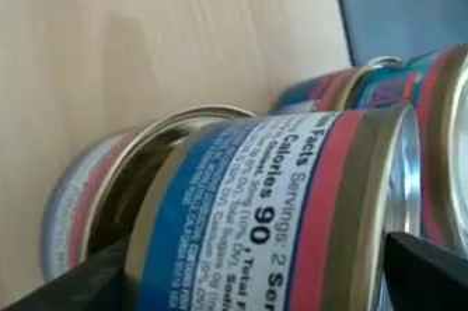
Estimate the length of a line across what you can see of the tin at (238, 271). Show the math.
True size ≈ 4.6 cm
Edge pixels: (125, 271), (380, 271)
Apparent size = 380 − 125 = 255 px
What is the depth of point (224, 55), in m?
0.19
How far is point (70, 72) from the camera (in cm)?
15.2
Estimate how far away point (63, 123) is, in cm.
15.0
